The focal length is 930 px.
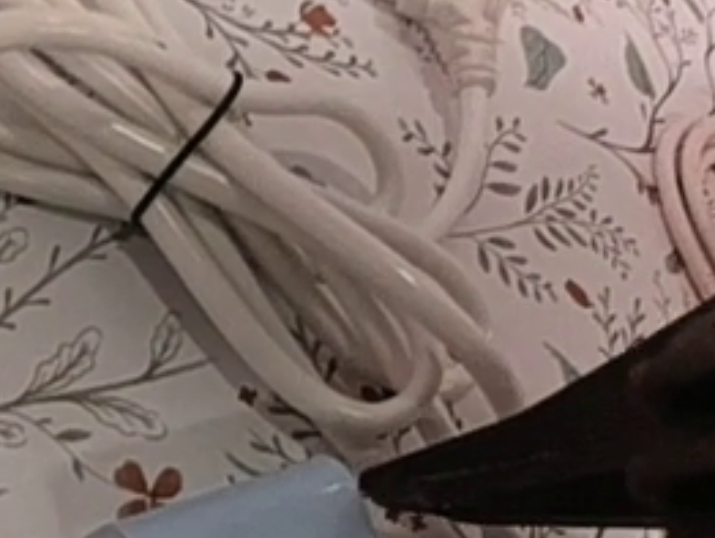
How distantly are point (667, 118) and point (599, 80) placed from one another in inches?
1.44

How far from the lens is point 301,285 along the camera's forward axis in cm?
18.6

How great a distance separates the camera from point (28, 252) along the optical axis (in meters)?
0.17

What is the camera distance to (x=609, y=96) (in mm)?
318

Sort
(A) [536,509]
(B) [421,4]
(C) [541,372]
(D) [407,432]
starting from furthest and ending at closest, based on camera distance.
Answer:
1. (B) [421,4]
2. (C) [541,372]
3. (D) [407,432]
4. (A) [536,509]

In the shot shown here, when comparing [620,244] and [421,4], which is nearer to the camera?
[421,4]

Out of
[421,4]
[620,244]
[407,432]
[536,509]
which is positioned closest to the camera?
[536,509]

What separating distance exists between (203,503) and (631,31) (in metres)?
0.29

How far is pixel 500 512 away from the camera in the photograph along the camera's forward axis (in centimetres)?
15.6

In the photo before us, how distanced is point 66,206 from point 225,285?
0.04m

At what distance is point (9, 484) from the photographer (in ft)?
0.48

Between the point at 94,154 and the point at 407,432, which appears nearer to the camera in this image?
the point at 94,154

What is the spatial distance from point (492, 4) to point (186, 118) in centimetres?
11.4

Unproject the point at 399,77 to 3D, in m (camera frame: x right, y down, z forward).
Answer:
(0.012, -0.052, 0.254)

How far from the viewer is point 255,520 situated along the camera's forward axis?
137 mm

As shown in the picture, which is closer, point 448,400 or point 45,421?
point 45,421

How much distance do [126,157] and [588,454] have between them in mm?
97

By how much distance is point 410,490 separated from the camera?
156 mm

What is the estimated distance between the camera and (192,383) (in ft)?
0.57

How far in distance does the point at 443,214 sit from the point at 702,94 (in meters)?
0.20

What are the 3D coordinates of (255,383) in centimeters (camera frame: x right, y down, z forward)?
(-2.0, 2.3, 18.3)

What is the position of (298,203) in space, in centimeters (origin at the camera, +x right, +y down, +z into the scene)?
(-1.0, -1.2, 16.8)

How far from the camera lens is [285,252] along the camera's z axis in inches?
7.23
